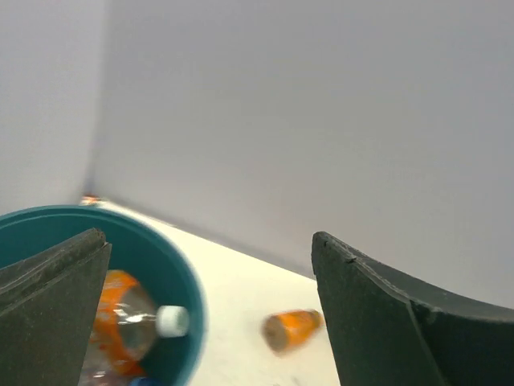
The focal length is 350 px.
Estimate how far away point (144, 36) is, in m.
0.579
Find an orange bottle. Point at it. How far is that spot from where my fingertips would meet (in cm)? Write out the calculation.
Where the fingertips would meet: pixel (207, 236), depth ≈ 14.9 cm
Orange bottle: pixel (288, 327), depth ≈ 60.8 cm
Ahead = object depth - fingertip depth = 60.8 - 14.9 = 45.9 cm
Right of the fingertips ≈ 12.6 cm
Down from the fingertips ≈ 21.2 cm
Distance = sqrt(ahead^2 + right^2 + down^2) = sqrt(45.9^2 + 12.6^2 + 21.2^2) = 52.1 cm
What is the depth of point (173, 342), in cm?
35.8
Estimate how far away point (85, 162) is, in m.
0.736
